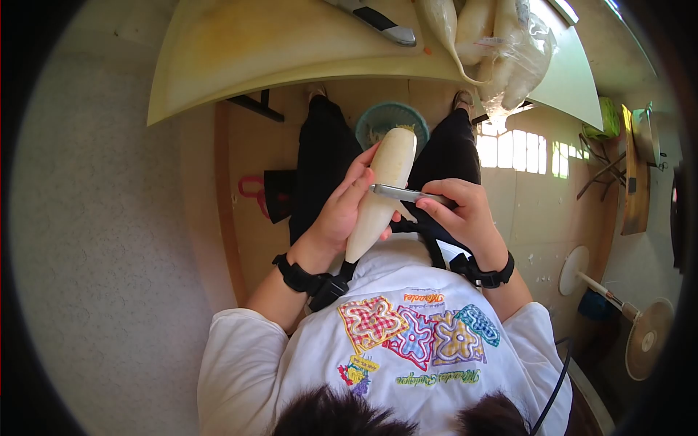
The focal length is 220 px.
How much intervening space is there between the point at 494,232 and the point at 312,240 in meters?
0.253

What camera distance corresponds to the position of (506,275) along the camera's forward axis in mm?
263

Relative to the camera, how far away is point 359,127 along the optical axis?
0.720 meters

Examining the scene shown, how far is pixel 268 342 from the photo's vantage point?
0.244 meters

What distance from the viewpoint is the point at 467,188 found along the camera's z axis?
251mm

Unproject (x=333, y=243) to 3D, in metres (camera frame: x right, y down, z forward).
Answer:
(-0.019, 0.033, 0.295)

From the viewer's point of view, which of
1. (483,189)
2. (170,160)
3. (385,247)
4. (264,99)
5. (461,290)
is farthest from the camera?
(264,99)

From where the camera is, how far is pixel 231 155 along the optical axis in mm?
1054

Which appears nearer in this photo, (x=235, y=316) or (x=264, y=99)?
(x=235, y=316)

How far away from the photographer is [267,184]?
89.3 cm

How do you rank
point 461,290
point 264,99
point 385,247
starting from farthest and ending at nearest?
point 264,99 > point 385,247 > point 461,290

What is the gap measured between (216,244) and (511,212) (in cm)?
157.0

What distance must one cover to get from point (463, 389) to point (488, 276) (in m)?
0.188

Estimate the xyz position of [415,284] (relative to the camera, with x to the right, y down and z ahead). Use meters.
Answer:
(0.096, 0.095, 0.299)

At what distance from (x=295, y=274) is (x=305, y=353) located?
13.2cm

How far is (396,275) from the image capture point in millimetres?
307

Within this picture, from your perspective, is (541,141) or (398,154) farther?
(541,141)

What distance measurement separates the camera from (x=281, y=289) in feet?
1.011

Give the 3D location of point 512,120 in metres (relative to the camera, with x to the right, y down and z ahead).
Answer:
(0.876, -0.520, 0.861)

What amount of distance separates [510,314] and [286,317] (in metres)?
0.368

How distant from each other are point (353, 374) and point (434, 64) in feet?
1.257

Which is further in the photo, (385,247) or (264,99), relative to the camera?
(264,99)

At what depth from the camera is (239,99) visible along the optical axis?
564mm
